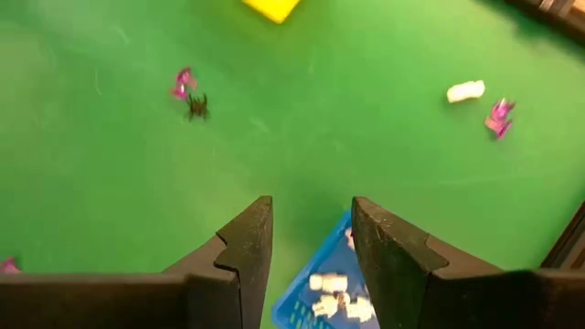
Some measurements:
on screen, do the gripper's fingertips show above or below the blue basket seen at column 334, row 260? The gripper's fingertips appear above the blue basket seen at column 334, row 260 in the photo.
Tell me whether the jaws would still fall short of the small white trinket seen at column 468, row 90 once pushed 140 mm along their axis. Yes
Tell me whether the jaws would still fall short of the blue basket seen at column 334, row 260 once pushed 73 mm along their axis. Yes
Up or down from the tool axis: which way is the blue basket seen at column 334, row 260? Move down.
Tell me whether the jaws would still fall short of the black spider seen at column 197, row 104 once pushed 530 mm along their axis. No
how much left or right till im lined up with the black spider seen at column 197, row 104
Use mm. 112 mm to the left, roughly.
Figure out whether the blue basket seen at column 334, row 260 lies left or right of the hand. Right.
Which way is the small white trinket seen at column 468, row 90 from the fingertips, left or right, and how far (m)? 0.16 m to the right.
